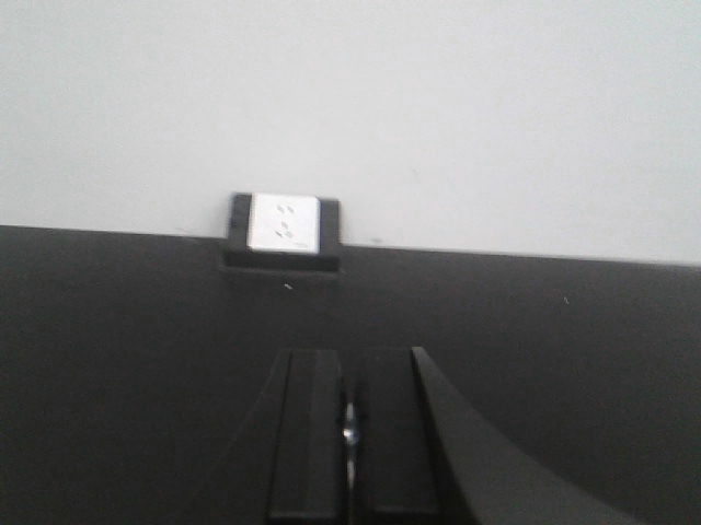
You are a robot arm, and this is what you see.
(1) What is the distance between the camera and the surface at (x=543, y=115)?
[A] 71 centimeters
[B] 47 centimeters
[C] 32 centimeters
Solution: A
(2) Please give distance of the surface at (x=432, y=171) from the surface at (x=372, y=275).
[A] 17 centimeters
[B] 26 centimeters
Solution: A
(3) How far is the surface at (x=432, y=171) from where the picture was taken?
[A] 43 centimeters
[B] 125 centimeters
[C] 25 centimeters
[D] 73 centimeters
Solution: D
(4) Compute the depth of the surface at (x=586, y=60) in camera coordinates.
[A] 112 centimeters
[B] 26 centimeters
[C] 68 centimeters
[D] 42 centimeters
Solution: C
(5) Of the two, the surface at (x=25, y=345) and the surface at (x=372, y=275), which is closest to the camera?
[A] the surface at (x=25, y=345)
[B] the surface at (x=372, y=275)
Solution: A
